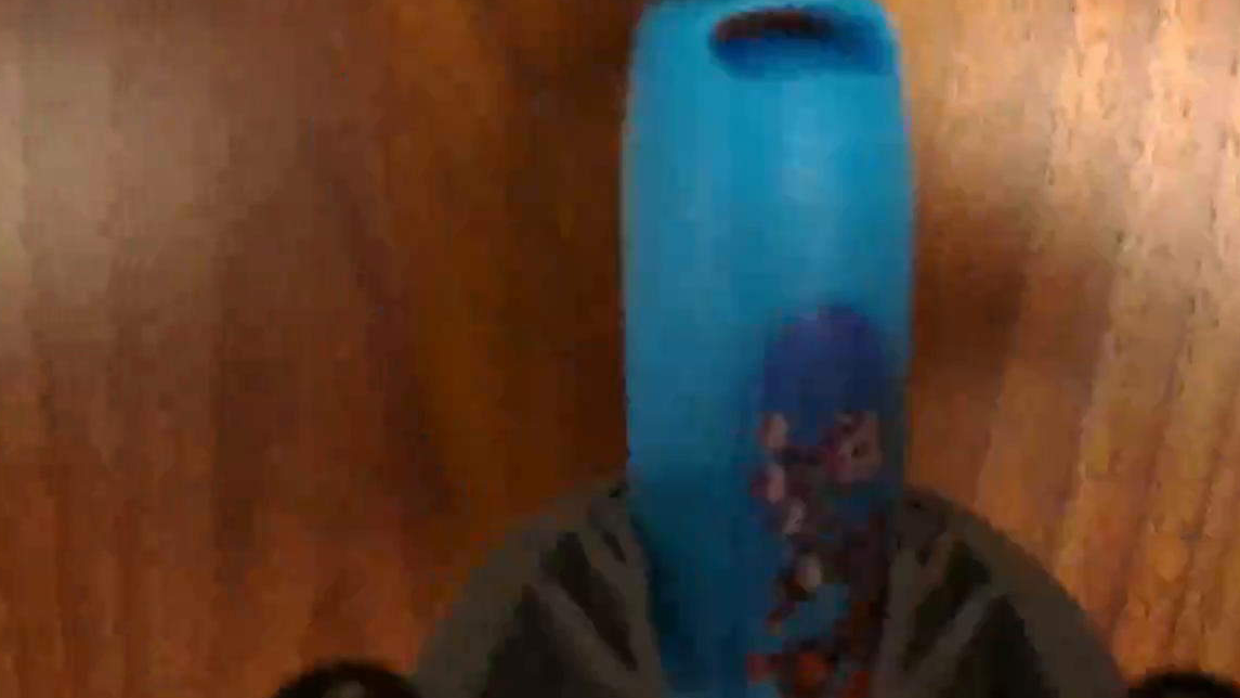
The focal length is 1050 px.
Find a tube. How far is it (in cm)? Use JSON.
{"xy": [766, 229], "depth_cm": 8.4}
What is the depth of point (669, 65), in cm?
8.5
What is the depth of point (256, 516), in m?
0.121
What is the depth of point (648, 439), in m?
0.094
